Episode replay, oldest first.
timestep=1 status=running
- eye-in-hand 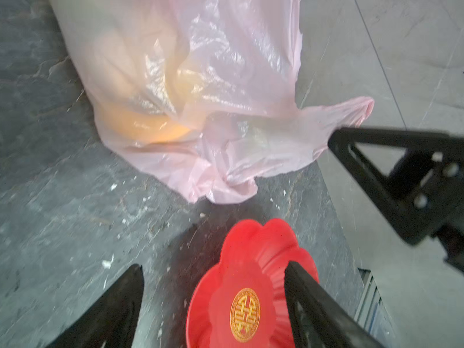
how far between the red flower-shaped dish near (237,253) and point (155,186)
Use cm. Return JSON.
{"estimate_cm": 15.2}
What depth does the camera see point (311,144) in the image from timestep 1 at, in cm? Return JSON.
{"estimate_cm": 30.0}
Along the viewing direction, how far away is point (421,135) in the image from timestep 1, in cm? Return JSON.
{"estimate_cm": 12.6}
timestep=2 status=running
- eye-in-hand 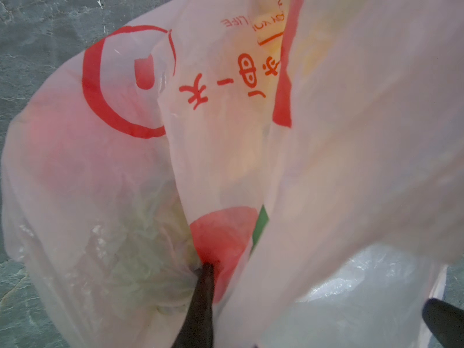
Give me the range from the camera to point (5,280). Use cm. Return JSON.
{"estimate_cm": 13.6}
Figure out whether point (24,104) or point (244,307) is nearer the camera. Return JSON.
{"estimate": "point (244,307)"}
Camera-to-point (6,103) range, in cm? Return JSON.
{"estimate_cm": 13.4}
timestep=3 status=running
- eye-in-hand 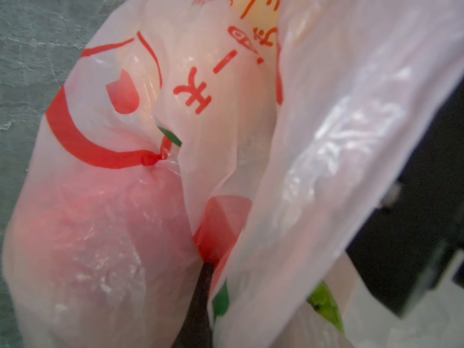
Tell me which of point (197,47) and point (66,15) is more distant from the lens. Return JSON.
{"estimate": "point (66,15)"}
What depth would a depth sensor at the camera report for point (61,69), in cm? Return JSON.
{"estimate_cm": 12.1}
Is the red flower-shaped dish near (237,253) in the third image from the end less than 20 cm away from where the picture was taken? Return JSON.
{"estimate": false}
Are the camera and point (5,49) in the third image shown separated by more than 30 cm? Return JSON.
{"estimate": false}
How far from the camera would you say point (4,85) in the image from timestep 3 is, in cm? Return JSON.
{"estimate_cm": 11.1}
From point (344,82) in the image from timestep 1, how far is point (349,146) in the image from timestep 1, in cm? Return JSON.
{"estimate_cm": 44.7}
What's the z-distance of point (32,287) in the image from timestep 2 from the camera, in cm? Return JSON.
{"estimate_cm": 14.1}
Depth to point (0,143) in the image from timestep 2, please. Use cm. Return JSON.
{"estimate_cm": 13.4}
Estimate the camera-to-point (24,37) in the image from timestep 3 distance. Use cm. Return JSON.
{"estimate_cm": 11.6}
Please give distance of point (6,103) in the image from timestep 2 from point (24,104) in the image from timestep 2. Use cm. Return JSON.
{"estimate_cm": 1.3}
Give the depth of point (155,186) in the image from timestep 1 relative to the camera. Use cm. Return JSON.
{"estimate_cm": 24.6}
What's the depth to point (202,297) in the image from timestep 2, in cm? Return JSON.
{"estimate_cm": 7.5}
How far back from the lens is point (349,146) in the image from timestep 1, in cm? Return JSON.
{"estimate_cm": 15.1}
